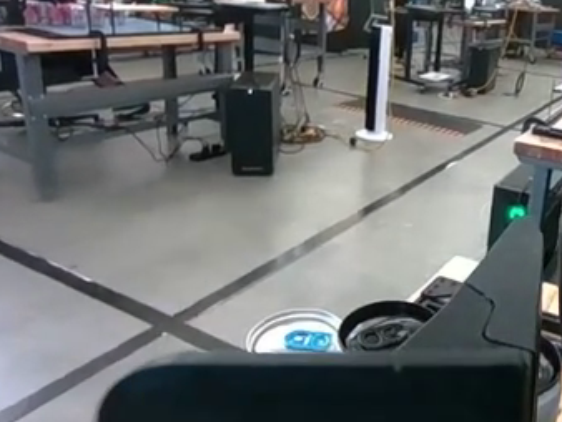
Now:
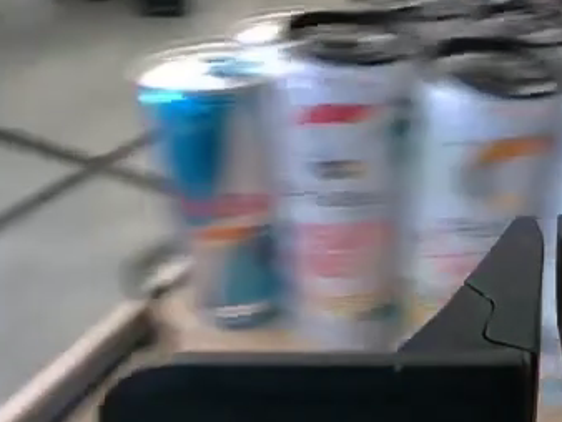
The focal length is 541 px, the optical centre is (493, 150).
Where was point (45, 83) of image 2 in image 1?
[141, 239]
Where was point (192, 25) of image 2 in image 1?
[278, 184]
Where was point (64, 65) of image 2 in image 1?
[159, 221]
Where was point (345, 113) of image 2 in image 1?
out of view
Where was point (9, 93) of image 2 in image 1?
[109, 248]
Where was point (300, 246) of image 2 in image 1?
out of view
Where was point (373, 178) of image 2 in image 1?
out of view
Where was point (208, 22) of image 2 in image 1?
[290, 181]
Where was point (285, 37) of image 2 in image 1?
hidden
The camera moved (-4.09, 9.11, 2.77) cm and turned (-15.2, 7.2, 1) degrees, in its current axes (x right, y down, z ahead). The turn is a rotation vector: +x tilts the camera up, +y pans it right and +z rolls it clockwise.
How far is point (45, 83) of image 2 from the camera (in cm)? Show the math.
In image 1: (141, 239)
Lens distortion: too large to triangulate
Depth: about 235.7 cm
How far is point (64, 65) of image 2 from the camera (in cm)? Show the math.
In image 1: (159, 221)
Lens distortion: too large to triangulate
Depth: about 250.9 cm
